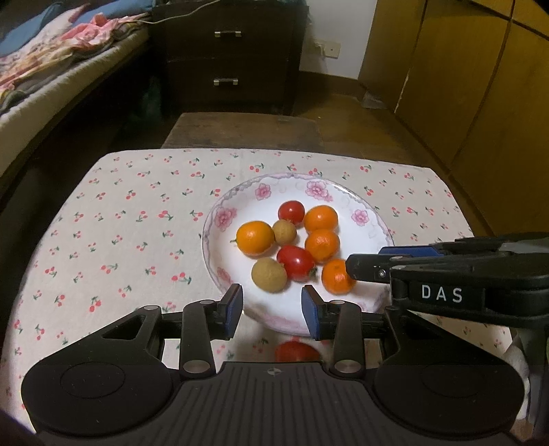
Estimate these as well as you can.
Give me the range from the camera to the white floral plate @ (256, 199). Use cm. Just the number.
28.7
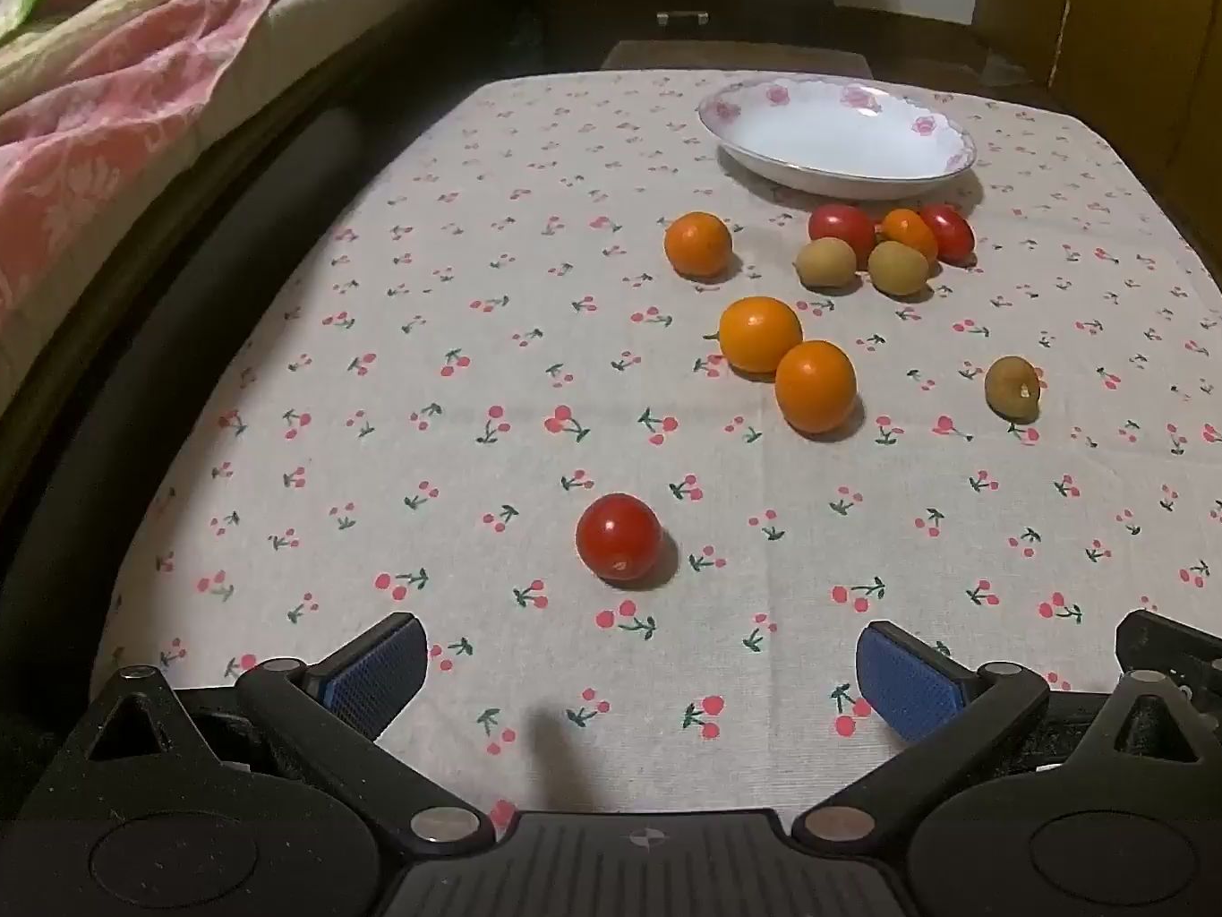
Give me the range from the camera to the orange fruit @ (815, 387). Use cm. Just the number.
25.0
